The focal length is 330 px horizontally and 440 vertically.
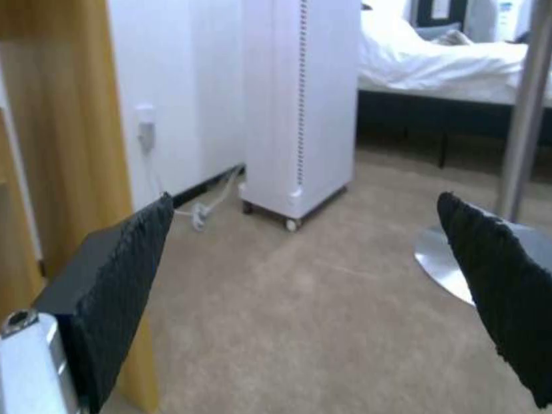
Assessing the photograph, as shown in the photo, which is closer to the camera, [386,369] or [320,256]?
[386,369]

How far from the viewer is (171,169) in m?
1.37

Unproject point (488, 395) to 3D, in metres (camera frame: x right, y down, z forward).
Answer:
(0.438, 0.292, 0.656)

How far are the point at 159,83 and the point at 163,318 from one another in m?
0.71

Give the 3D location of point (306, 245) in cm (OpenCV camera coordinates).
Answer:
(10.9, 10.1, 115.5)

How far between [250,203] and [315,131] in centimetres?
36.4

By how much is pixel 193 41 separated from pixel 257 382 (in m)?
1.07

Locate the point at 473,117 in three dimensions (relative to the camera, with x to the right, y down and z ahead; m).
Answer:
(1.032, -0.353, 1.663)

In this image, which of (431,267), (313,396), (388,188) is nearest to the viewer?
(313,396)

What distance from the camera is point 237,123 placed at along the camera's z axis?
5.465ft

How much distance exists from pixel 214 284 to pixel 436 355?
0.61 meters

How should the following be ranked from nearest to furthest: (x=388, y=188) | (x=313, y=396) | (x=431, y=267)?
(x=313, y=396), (x=431, y=267), (x=388, y=188)

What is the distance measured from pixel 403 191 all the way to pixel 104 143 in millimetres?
1369

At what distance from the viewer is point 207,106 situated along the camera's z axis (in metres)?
1.48

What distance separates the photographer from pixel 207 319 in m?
0.86

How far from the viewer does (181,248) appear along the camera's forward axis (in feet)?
3.77

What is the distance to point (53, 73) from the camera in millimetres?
517

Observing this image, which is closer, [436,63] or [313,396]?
[313,396]

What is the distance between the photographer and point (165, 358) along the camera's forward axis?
0.75 m

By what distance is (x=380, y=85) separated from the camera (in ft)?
6.13

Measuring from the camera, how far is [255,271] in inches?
40.53

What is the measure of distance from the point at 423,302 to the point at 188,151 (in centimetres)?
103.2

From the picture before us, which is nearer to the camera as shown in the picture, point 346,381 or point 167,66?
point 346,381
